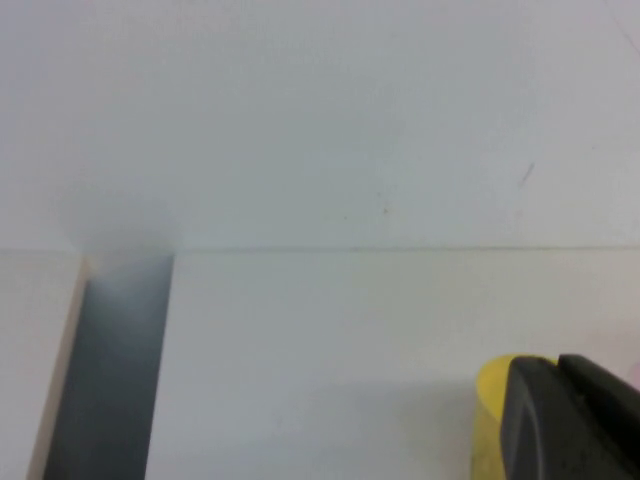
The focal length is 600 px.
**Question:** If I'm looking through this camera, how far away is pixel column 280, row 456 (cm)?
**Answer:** 39.7 cm

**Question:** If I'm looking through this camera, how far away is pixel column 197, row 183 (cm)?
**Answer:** 57.6 cm

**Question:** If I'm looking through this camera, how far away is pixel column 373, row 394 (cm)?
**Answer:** 45.2 cm

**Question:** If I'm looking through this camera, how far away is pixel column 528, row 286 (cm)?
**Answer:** 60.1 cm

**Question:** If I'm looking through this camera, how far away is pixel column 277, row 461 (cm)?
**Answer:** 39.4 cm

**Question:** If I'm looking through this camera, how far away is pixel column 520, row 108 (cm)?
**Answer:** 57.7 cm

